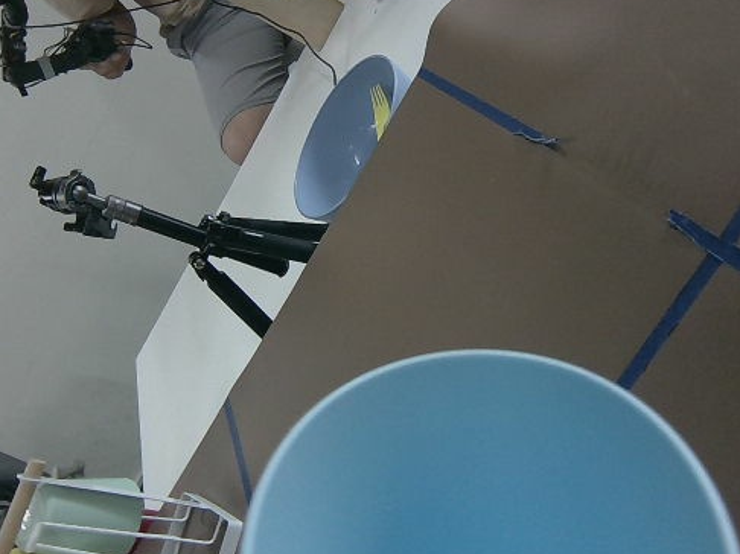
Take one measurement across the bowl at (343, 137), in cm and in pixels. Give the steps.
Actual size ≈ 19.7 cm
Edges: (302, 214), (385, 58)
Size in the image = √((385 - 302)² + (214 - 58)²) = 177 px
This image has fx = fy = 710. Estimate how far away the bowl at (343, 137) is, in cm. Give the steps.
Depth = focal length · actual size / size in the image = 710 · 19.7 / 177 = 79.0 cm
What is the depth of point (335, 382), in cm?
59.6
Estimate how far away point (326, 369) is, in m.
0.618
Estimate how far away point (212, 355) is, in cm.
111.3
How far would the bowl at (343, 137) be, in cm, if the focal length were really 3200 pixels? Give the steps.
Depth = focal length · actual size / size in the image = 3200 · 19.7 / 177 = 356.2 cm
